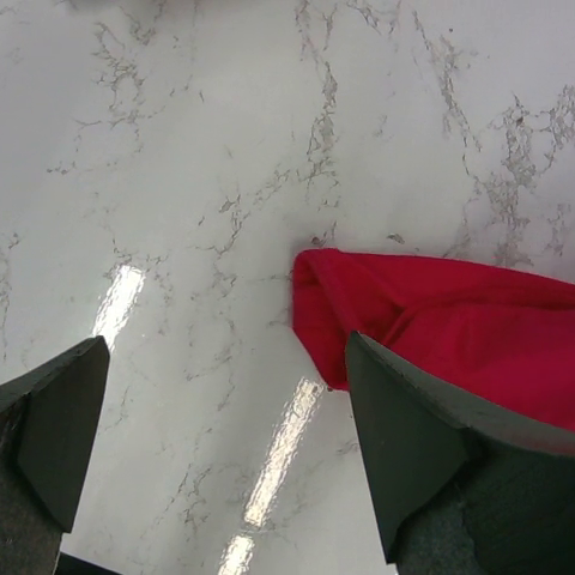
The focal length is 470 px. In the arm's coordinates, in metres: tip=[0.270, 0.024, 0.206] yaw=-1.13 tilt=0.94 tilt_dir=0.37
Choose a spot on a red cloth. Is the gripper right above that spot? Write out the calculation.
Red cloth: pixel (516, 338)
Where the gripper would land: (200, 329)
Offset right in the image ≈ 0.221 m
Offset up in the image ≈ -0.007 m
Image right, in the arm's axes = (cos(yaw), sin(yaw)) = (cos(-1.13), sin(-1.13)) = (0.427, -0.904)
Image up, in the arm's axes = (-sin(yaw), cos(yaw)) = (0.904, 0.427)
Move = offset right × image right + offset up × image up = 0.221 × (0.427, -0.904) + (-0.007) × (0.904, 0.427) = (0.088, -0.203) m
Goal = tip + move = (0.270, 0.024) + (0.088, -0.203) = (0.358, -0.179) m
Distance to move = √(0.088² + (-0.203)²) = 0.221 m
Lined up (within 0.02 m)? 0.221 ≥ 0.02, so no
